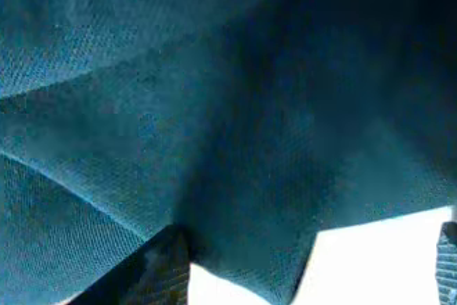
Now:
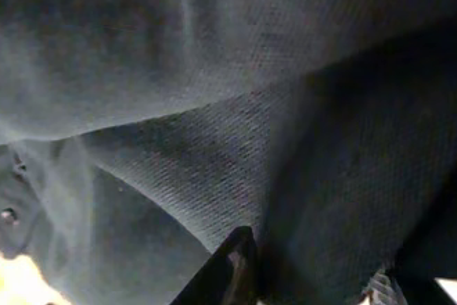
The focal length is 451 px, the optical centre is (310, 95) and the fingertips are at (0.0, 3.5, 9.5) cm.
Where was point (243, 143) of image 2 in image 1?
[143, 112]
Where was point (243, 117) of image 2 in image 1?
[140, 82]
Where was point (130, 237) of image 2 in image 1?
[30, 221]
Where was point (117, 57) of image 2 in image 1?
out of view
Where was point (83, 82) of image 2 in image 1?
out of view
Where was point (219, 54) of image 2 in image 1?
[107, 11]
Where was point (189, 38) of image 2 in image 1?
out of view
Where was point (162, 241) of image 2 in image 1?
[66, 221]
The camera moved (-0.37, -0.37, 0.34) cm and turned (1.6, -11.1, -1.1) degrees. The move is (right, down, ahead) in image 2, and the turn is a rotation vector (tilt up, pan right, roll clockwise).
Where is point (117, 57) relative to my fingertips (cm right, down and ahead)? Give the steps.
In image 1: out of view, so can't triangulate
Depth by eye ≈ 9.8 cm
Right of the camera = (x - centre x) × depth / focal length = (117 - 310) × 9.8 / 451 = -4.2 cm
Down from the camera = (y - centre y) × depth / focal length = (57 - 95) × 9.8 / 451 = -0.8 cm
From the fingertips = (right, down, depth) - fingertips = (-4.2, -0.8, 9.8) - (0.0, 3.5, 9.5) = (-4.2, -4.3, 0.3) cm
If I closed now, would that point be between the fingertips? no
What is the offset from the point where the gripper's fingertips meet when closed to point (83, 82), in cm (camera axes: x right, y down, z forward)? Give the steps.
In image 1: out of view, so can't triangulate
Depth by eye ≈ 10.2 cm
Right of the camera = (x - centre x) × depth / focal length = (83 - 310) × 10.2 / 451 = -5.1 cm
Down from the camera = (y - centre y) × depth / focal length = (82 - 95) × 10.2 / 451 = -0.3 cm
From the fingertips = (right, down, depth) - fingertips = (-5.1, -0.3, 10.2) - (0.0, 3.5, 9.5) = (-5.1, -3.8, 0.7) cm
If I closed now, would that point be between the fingertips? no
